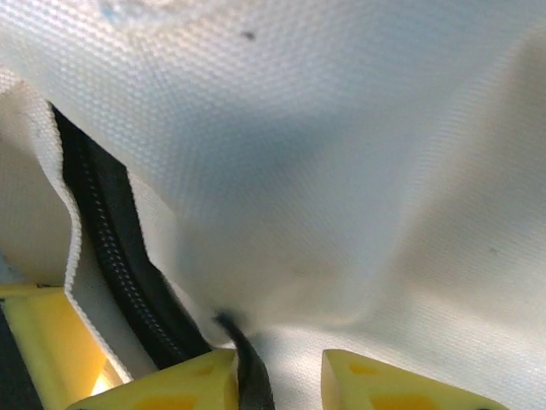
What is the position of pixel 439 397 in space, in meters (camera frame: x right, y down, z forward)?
(0.028, 0.033, 0.066)

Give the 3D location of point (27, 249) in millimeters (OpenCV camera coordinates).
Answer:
(-75, 14, 121)

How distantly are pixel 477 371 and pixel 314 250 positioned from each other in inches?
3.08

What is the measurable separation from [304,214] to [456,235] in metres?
0.053

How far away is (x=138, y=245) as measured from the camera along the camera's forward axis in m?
0.091

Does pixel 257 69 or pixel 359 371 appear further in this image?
pixel 359 371

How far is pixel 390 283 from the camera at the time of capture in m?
0.107

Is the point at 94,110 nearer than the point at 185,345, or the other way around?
the point at 94,110

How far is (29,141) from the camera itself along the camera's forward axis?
112 mm

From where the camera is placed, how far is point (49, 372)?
0.275ft

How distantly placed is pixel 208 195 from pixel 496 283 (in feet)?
0.281

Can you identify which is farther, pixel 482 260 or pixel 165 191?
pixel 482 260

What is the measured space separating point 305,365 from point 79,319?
65mm

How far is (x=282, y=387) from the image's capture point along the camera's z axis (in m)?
0.120

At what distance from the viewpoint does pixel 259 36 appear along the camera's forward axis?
5.2cm

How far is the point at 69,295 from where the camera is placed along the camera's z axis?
0.284 ft

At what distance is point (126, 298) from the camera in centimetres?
9.2

